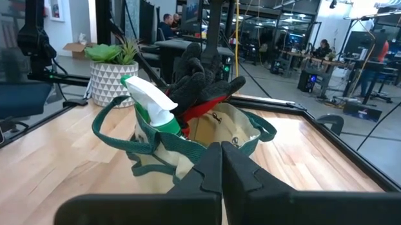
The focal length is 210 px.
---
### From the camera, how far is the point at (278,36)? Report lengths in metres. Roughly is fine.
Approx. 5.6 metres

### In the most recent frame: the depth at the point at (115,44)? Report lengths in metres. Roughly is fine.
Approx. 0.7 metres

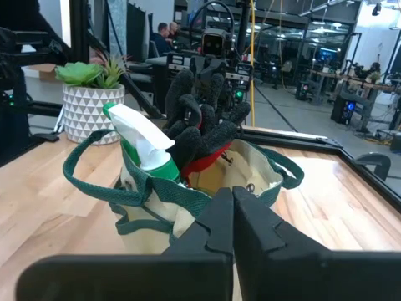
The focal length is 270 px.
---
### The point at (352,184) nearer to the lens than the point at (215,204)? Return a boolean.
False

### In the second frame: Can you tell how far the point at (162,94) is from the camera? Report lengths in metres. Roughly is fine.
Approx. 1.2 metres

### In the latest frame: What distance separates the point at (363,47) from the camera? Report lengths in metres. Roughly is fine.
Approx. 5.0 metres

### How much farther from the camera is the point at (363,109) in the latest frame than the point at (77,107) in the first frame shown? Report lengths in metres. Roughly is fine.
4.5 metres

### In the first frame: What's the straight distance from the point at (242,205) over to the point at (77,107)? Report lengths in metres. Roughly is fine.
Approx. 0.6 metres

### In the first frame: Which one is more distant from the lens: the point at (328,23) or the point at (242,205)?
The point at (328,23)

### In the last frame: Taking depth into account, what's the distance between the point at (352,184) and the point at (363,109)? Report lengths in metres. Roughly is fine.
Approx. 5.3 metres

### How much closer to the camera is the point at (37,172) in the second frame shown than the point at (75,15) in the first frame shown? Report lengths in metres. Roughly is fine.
4.7 metres

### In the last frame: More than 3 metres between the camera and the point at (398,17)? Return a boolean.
True

